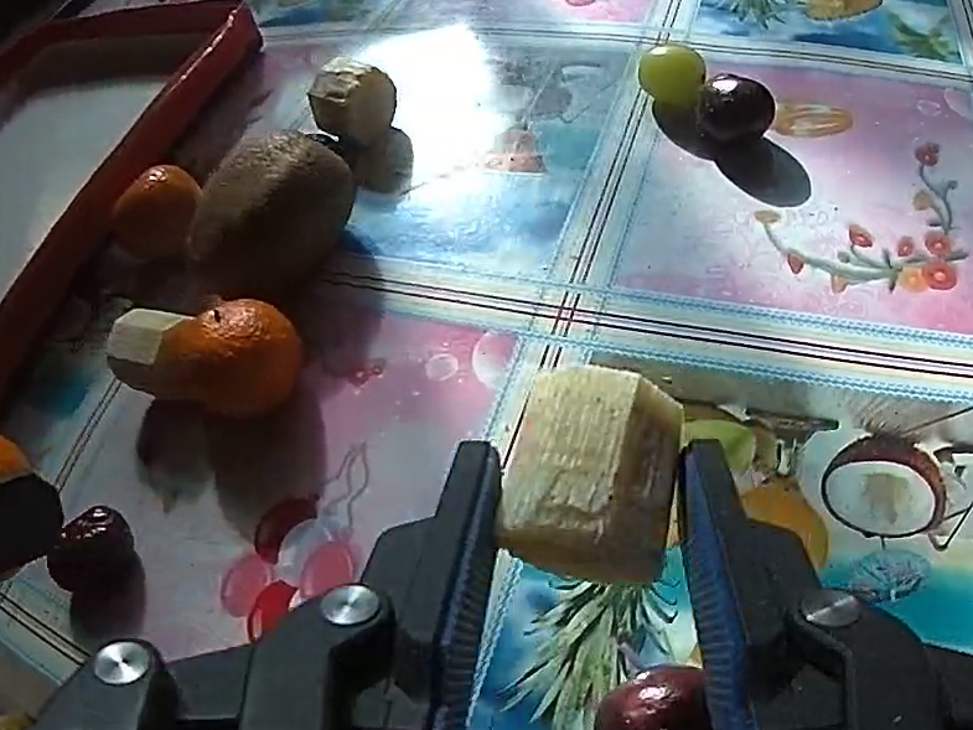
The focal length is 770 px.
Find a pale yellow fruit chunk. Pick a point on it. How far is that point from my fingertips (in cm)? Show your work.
Where the fingertips would meet: at (590, 485), depth ≈ 12.9 cm
Pale yellow fruit chunk: at (585, 486), depth ≈ 10.5 cm
Forward = object depth - fingertip depth = 10.5 - 12.9 = -2.4 cm
Right of the fingertips ≈ -0.1 cm
Down from the fingertips ≈ -0.7 cm
Straight-line distance = √(forward² + right² + down²) = √((-2.4)² + (-0.1)² + (-0.7)²) = 2.5 cm
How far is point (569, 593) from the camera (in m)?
0.168
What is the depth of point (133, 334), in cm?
20.2
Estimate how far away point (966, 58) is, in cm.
29.3
